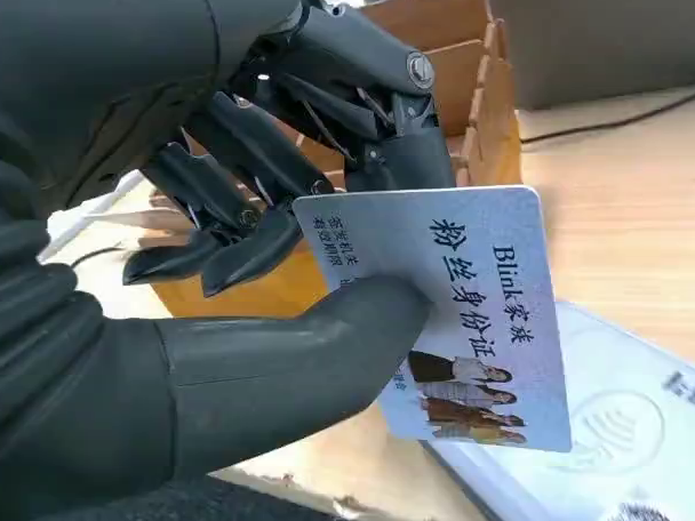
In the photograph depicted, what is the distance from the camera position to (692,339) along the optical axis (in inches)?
7.28

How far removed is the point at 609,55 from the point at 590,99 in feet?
0.137

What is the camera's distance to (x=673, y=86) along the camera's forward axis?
36.6 cm

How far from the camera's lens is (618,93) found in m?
0.388

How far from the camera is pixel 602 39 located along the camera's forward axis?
1.179ft

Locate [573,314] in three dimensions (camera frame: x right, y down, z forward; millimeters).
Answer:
(90, 22, 186)

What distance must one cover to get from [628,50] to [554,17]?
0.063 metres

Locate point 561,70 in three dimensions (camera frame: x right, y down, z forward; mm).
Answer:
(178, -158, 389)

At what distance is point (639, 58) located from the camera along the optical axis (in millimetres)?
360

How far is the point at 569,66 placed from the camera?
0.385 metres

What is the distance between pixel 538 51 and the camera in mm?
383

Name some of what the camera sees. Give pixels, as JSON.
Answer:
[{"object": "grey card sensor", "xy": [687, 447]}, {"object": "pale printed card", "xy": [461, 311]}]

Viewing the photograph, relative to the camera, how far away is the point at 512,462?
0.497 feet
